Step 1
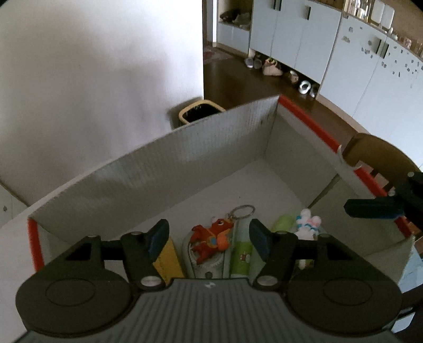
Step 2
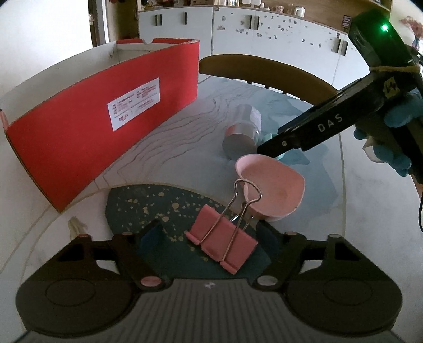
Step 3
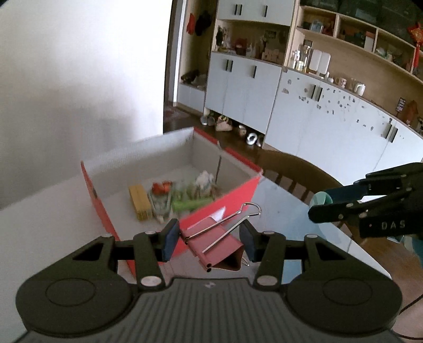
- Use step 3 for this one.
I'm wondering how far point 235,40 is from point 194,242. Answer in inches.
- 105in.
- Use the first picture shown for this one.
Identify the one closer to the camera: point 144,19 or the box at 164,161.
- The box at 164,161.
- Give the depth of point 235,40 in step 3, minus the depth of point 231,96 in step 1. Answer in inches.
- 18in.
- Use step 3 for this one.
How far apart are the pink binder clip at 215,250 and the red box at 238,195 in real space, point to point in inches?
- 8in.
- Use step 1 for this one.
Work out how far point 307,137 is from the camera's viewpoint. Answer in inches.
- 7in.
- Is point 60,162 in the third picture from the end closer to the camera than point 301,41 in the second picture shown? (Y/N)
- Y.
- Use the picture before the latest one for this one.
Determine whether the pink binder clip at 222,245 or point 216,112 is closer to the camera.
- The pink binder clip at 222,245.
